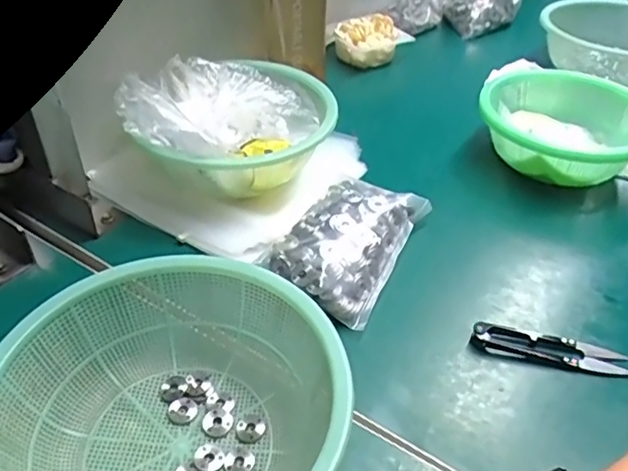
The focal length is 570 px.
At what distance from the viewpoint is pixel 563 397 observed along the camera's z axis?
0.37 metres

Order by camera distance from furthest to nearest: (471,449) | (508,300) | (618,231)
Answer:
(618,231), (508,300), (471,449)

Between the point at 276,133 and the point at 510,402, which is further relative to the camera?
the point at 276,133

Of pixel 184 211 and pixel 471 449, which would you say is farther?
pixel 184 211

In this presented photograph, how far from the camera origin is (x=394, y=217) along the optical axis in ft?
1.51

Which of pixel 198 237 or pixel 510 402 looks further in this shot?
pixel 198 237

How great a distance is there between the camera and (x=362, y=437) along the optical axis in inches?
13.40

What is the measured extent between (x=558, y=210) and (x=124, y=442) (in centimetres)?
41.4

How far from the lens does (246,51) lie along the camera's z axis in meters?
0.62

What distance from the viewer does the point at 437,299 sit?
42.7 centimetres

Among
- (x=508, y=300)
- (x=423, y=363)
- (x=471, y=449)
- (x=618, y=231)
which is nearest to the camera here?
(x=471, y=449)

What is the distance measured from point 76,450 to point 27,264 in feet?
0.59

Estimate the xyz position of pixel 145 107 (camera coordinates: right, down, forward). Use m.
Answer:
(-0.133, -0.101, 0.451)

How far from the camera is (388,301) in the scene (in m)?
0.42

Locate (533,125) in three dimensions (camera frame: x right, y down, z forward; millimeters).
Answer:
(230, -115, 602)

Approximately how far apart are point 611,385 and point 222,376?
252mm

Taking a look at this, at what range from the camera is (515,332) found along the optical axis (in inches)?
15.58

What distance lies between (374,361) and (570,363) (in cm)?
13.0

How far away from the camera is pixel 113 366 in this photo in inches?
14.28

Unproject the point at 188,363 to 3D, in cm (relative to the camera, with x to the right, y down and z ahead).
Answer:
(-8.2, 8.4, 37.7)

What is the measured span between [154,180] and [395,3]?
529 mm

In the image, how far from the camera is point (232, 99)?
1.800 feet

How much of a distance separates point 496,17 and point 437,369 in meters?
0.65
